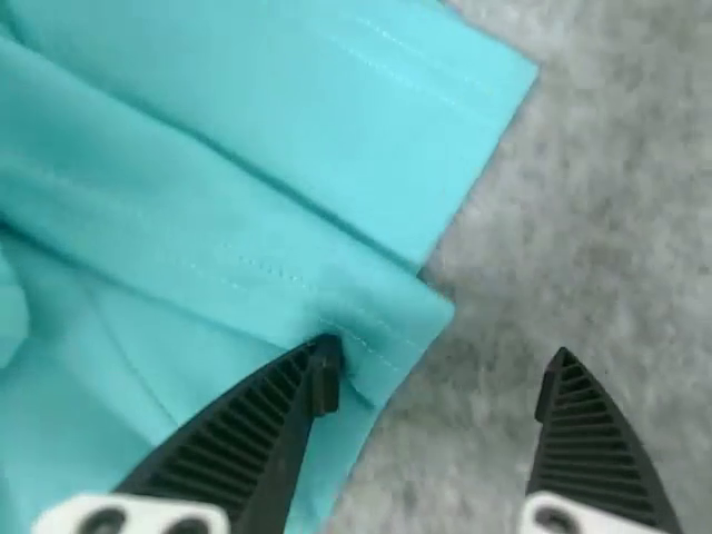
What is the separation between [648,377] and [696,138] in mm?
60

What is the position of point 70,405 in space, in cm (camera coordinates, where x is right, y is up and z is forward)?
(-6.7, -3.1, 11.3)

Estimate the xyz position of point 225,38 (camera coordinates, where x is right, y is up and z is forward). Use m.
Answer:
(-0.031, 0.050, 0.111)

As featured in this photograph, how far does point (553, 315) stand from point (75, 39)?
0.128m

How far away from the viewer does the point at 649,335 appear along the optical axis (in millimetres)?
126

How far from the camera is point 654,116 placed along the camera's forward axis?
0.122 metres

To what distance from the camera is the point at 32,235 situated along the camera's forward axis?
0.353 feet

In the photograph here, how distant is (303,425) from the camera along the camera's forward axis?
0.331 ft

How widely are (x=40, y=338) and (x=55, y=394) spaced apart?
0.042ft

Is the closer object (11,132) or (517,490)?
(11,132)

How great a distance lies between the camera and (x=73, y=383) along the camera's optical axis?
113 mm

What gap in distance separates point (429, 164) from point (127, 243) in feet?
0.229

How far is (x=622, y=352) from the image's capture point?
0.415 feet

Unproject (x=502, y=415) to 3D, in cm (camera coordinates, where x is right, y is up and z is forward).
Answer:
(3.4, -3.7, 12.7)

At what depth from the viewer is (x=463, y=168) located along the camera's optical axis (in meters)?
0.121

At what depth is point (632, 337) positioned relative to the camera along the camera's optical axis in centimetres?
12.6

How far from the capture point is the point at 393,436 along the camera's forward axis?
127 mm

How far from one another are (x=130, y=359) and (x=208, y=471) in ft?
0.141

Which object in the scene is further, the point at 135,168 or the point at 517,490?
the point at 517,490

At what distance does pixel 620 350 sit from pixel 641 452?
4.4 centimetres
